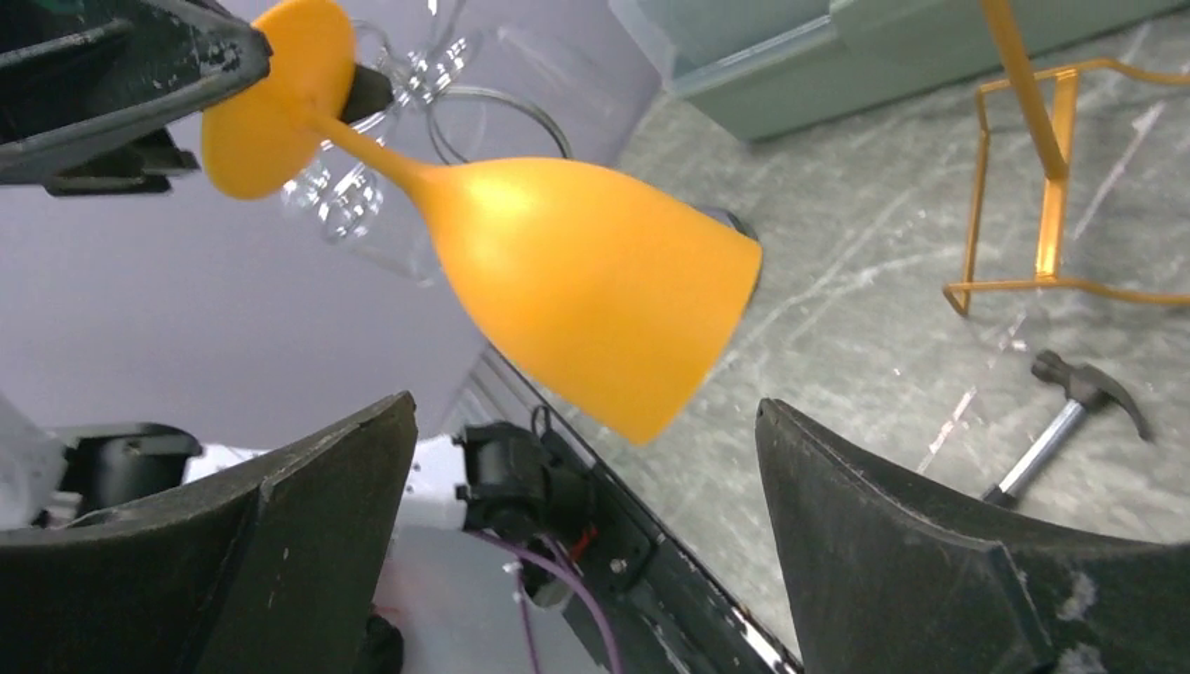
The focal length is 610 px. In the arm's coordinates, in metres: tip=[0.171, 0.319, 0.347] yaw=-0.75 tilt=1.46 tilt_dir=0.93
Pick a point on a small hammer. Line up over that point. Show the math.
Small hammer: pixel (1092, 389)
Going straight down, the gripper lands at: (991, 577)
Error right in the picture ≈ 0.082 m
Error up in the picture ≈ 0.089 m
Picture right, in the arm's axes = (cos(yaw), sin(yaw)) = (cos(-0.75), sin(-0.75)) = (0.732, -0.682)
Picture up, in the arm's axes = (-sin(yaw), cos(yaw)) = (0.682, 0.732)
Move = error right · picture right + error up · picture up = 0.082 · (0.732, -0.682) + 0.089 · (0.682, 0.732) = (0.121, 0.009) m
New position = tip + move = (0.171, 0.319) + (0.121, 0.009) = (0.292, 0.328) m
Distance to move = √(0.121² + 0.009²) = 0.121 m
Already lined up (within 0.02 m)? 0.121 ≥ 0.02, so no
